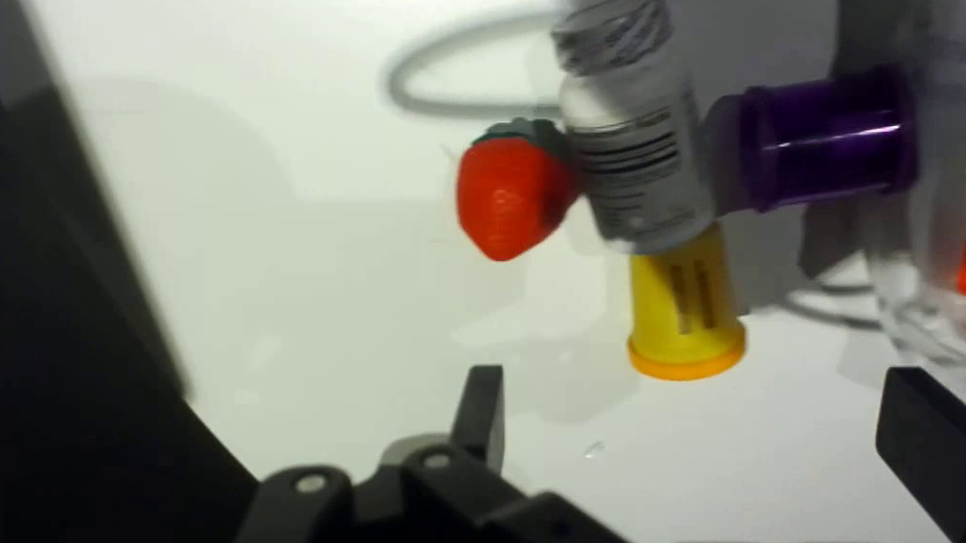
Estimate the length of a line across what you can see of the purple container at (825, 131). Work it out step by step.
Actual size ≈ 4.0 cm
Edges: (818, 81), (835, 196)
Size in pixels = √((835 - 818)² + (196 - 81)²) = 116 px
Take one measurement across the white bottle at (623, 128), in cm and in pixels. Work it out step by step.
Actual size ≈ 4.4 cm
Edges: (570, 142), (696, 110)
Size in pixels = √((696 - 570)² + (142 - 110)²) = 130 px
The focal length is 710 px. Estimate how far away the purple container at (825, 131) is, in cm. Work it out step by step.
Distance = focal length · actual size / size in pixels = 710 · 4.0 / 116 = 24.5 cm
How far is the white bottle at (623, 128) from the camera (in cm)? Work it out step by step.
Distance = focal length · actual size / size in pixels = 710 · 4.4 / 130 = 24.0 cm
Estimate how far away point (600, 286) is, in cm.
32.7
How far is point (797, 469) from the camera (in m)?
0.389
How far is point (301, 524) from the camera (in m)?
0.098
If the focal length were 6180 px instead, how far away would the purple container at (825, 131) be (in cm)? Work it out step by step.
Distance = focal length · actual size / size in pixels = 6180 · 4.0 / 116 = 213.1 cm
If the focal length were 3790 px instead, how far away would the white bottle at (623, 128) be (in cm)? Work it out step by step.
Distance = focal length · actual size / size in pixels = 3790 · 4.4 / 130 = 128.3 cm
